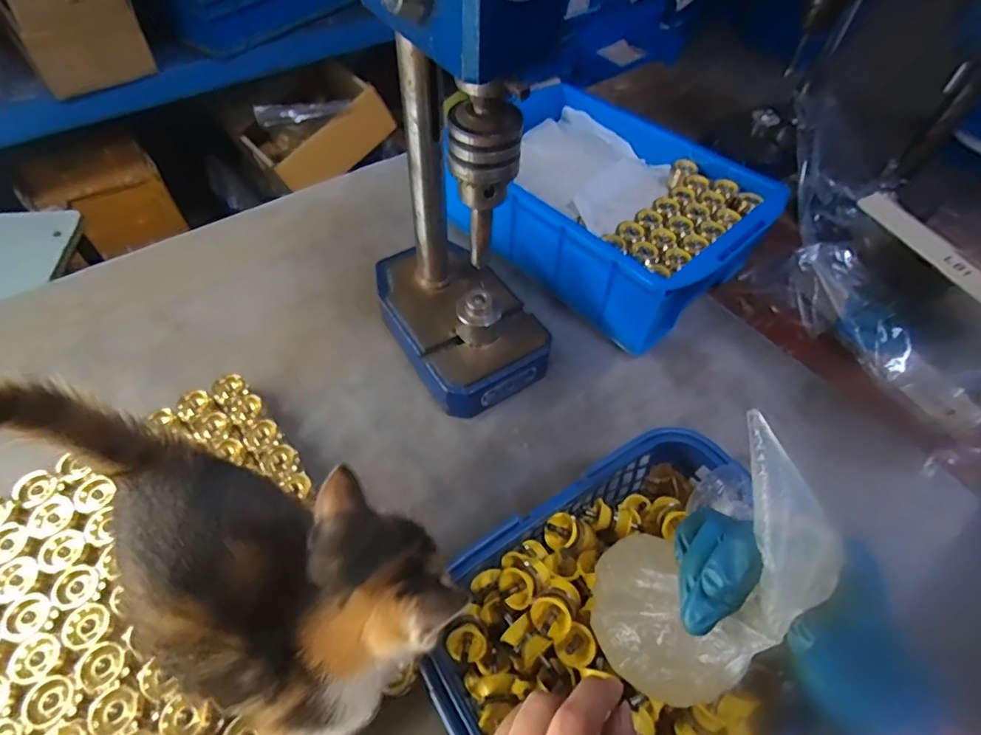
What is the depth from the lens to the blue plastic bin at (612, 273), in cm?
62.4
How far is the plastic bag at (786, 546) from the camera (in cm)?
25.0
